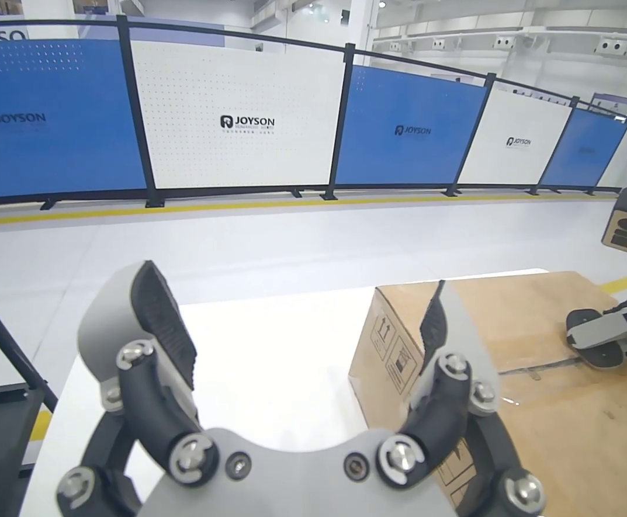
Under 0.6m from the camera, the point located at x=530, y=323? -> yes
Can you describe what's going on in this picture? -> A two-fingered gripper is held over a white table with a cardboard box on it, in a bright indoor hall lined with blue and white partition panels.
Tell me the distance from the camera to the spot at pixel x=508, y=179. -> roughly 3.29m
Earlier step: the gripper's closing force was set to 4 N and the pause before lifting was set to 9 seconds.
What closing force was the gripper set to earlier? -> 4 N
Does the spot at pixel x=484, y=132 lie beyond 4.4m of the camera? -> no
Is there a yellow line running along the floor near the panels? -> Yes, a yellow line runs along the floor in front of the panels.
